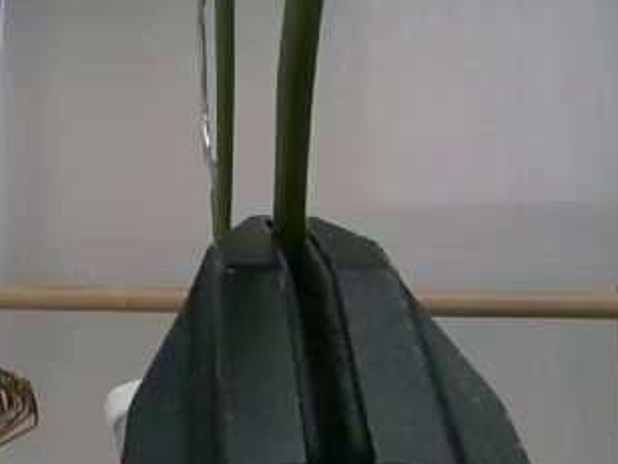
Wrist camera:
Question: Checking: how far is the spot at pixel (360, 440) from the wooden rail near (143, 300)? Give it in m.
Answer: I get 0.768 m.

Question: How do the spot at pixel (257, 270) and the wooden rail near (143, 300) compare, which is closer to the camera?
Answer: That would be the spot at pixel (257, 270).

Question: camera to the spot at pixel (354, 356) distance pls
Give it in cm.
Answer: Maybe 7.0 cm.

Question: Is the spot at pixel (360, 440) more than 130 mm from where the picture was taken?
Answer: No

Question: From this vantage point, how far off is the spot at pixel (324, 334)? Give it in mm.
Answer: Close to 73 mm.

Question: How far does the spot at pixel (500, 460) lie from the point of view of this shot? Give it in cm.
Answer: Somewhere near 6.7 cm.

